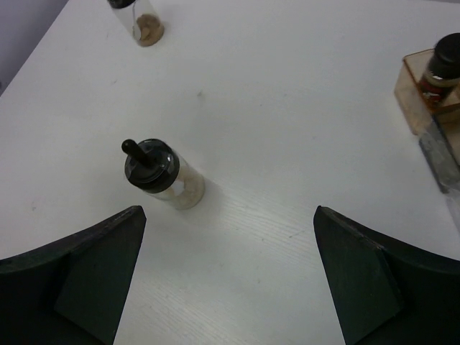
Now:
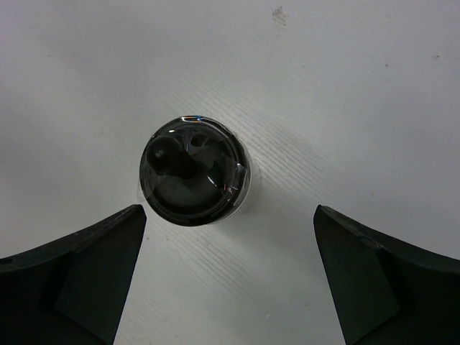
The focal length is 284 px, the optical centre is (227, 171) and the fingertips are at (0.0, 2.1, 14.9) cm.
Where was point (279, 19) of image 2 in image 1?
[202, 98]
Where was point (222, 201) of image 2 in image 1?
[160, 169]
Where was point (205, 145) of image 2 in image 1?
[152, 148]
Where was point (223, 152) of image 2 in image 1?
[160, 150]
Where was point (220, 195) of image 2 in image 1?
[160, 167]
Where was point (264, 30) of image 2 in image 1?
[194, 105]
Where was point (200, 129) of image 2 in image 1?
[150, 143]
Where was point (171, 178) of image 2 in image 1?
[138, 165]
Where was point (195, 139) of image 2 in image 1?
[147, 147]
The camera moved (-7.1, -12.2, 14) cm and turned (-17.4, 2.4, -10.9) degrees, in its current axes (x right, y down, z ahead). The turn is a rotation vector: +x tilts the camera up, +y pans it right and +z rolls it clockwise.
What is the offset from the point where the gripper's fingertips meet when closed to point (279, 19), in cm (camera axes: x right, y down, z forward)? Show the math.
Match in image 1: (202, 98)
Lens distortion: small
Without the rotation = (202, 98) rotated by (17.4, -2.4, 10.9) degrees = (211, -11)
Disparity in x = 211 - 279 = -68 px
Pixels from centre = 211 - 227 = -16 px
Depth = (focal length · move right - pixels from centre · move ahead) / disparity = (284 · (-7.1) - (-16) · 14) / (-68) = (-2016.4 - (-224)) / (-68) = -1792.4 / (-68) = 26.4 cm
Right of the camera = (x - centre x) · depth / focal length = (279 - 227) · 26.4 / 284 = 4.8 cm
Down from the camera = (y - centre y) · depth / focal length = (19 - 171) · 26.4 / 284 = -14.1 cm
From the fingertips = (right, down, depth) - fingertips = (4.8, -14.1, 26.4) - (0.0, 2.1, 14.9) = (4.8, -16.2, 11.5) cm
Between the fingers? no
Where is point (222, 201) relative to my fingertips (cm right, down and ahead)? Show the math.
Match in image 1: (160, 169)
Lens distortion: small
Without the rotation = (160, 169) rotated by (17.4, -2.4, 10.9) degrees = (153, 65)
Disparity in y = 65 - 201 = -136 px
Pixels from centre = 65 - 171 = -106 px
Depth = (focal length · move down - pixels from centre · move ahead) / disparity = (284 · (-12.2) - (-106) · 14) / (-136) = (-3464.8 - (-1484)) / (-136) = -1980.8 / (-136) = 14.6 cm
Right of the camera = (x - centre x) · depth / focal length = (222 - 227) · 14.6 / 284 = -0.3 cm
Down from the camera = (y - centre y) · depth / focal length = (201 - 171) · 14.6 / 284 = 1.5 cm
From the fingertips = (right, down, depth) - fingertips = (-0.3, 1.5, 14.6) - (0.0, 2.1, 14.9) = (-0.3, -0.6, -0.3) cm
Between the fingers? yes
